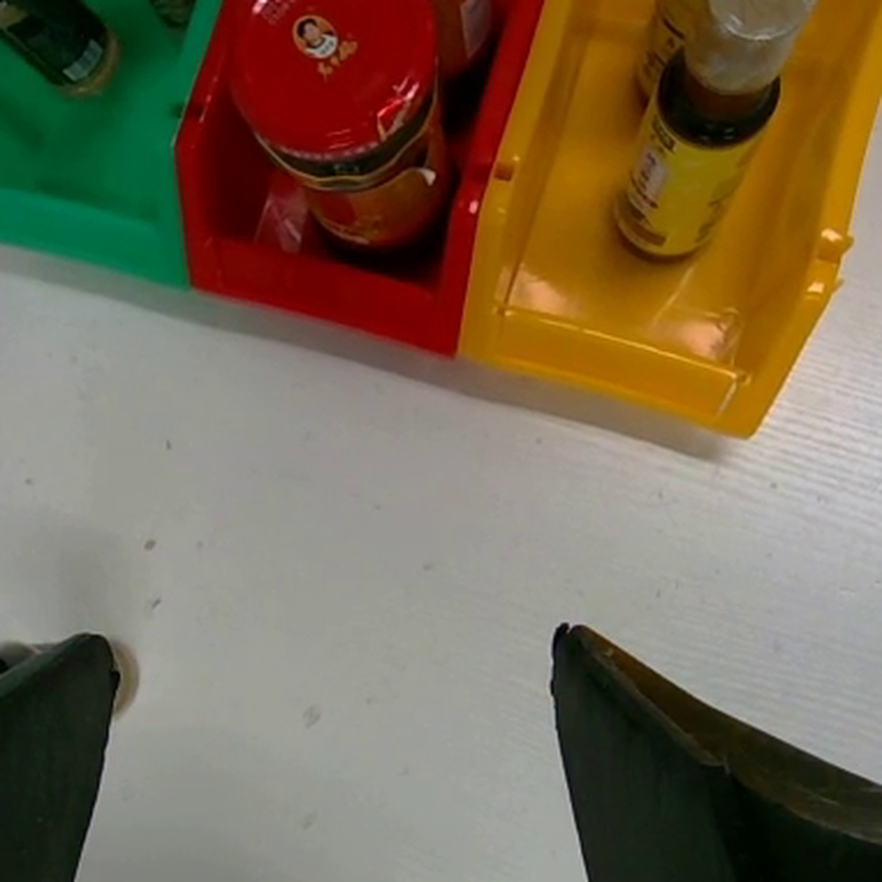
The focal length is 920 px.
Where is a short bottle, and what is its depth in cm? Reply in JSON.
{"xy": [711, 107], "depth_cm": 27.0}
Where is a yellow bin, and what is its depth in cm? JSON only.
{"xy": [614, 339], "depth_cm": 34.1}
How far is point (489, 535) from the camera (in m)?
0.39
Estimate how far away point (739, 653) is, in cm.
36.8
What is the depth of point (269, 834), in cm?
40.0
